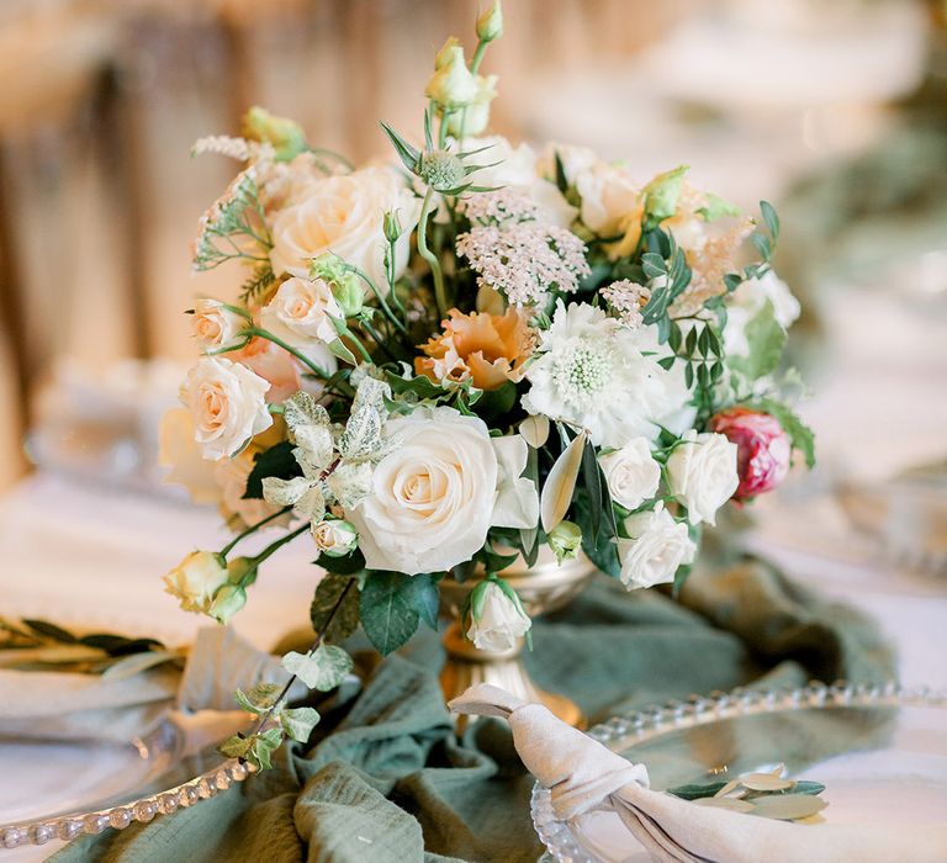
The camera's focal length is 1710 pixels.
What's the minimum gripper opening that fits around the gold footed vase at x=509, y=662?
A) 122 mm
B) 200 mm
C) 329 mm
D) 542 mm
A) 122 mm
What's the minimum gripper opening that fits around the white scabiosa flower at x=599, y=377?
A) 23 mm
B) 71 mm
C) 13 mm
D) 40 mm
B) 71 mm
What's the minimum gripper opening that fits around the white rose at x=429, y=493?
A) 82 mm
B) 128 mm
A) 82 mm
What distance separates the white scabiosa flower at x=599, y=377 from the camera?
A) 836 mm
B) 2057 mm
C) 1312 mm
D) 3226 mm
A) 836 mm
What is the true 3D distance from the gold footed vase at x=509, y=662 to the white scabiosa flower at x=599, y=377?
A) 247 mm
B) 138 mm
C) 442 mm
A) 247 mm
